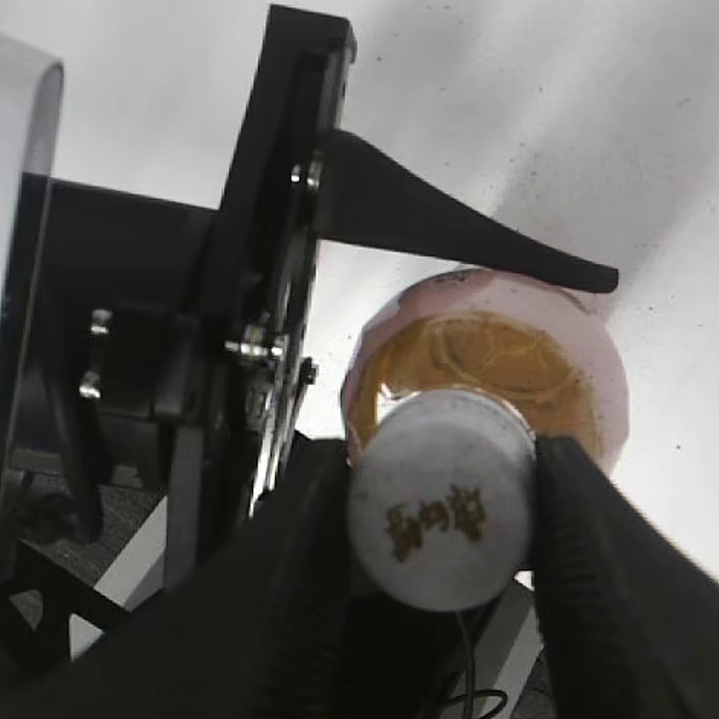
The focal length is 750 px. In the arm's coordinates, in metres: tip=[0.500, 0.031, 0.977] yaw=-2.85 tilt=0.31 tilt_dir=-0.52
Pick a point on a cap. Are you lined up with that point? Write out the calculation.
Cap: pixel (440, 518)
Going straight down, the gripper lands at: (445, 495)
Offset right in the image ≈ 0.002 m
Offset up in the image ≈ 0.004 m
Image right, in the arm's axes = (cos(yaw), sin(yaw)) = (cos(-2.85), sin(-2.85)) = (-0.958, -0.287)
Image up, in the arm's axes = (-sin(yaw), cos(yaw)) = (0.287, -0.958)
Move = offset right × image right + offset up × image up = 0.002 × (-0.958, -0.287) + 0.004 × (0.287, -0.958) = (-0.001, -0.004) m
New position = tip + move = (0.500, 0.031) + (-0.001, -0.004) = (0.499, 0.027) m
Length of the move = √((-0.001)² + (-0.004)²) = 0.004 m
Lined up (within 0.02 m)? 0.004 < 0.02, so yes
